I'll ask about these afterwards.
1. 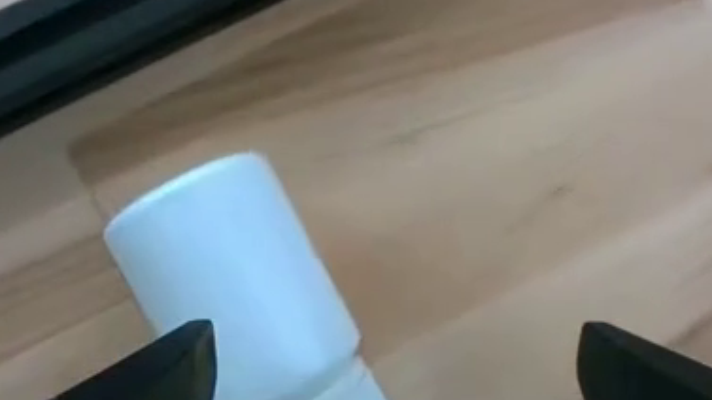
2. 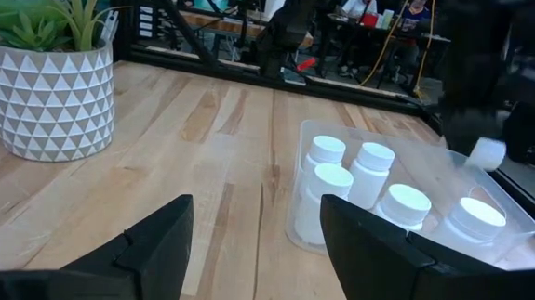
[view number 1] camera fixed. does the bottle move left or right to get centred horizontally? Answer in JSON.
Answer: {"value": "right"}
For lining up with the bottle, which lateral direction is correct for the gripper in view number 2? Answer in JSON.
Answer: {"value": "right"}
